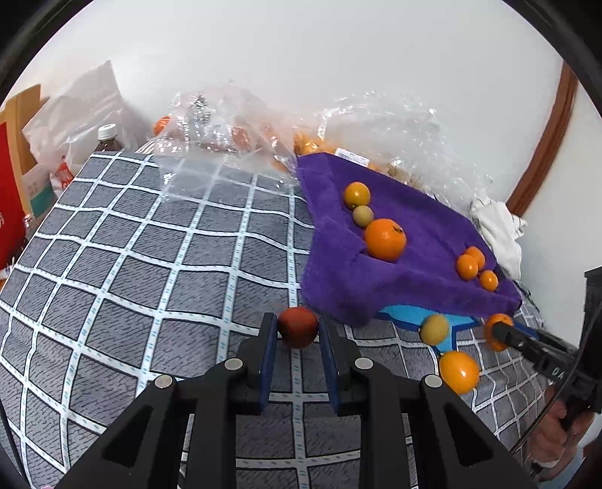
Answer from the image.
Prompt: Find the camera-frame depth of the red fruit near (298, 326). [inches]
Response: Roughly 4.5 in.

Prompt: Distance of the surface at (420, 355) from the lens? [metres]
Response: Roughly 0.158 m.

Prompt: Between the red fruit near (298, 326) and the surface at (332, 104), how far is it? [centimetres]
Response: Roughly 38.6 cm.

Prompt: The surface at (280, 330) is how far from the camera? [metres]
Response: Roughly 0.119 m.

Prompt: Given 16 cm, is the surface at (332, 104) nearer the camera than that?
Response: Nope.

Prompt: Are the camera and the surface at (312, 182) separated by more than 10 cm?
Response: Yep.

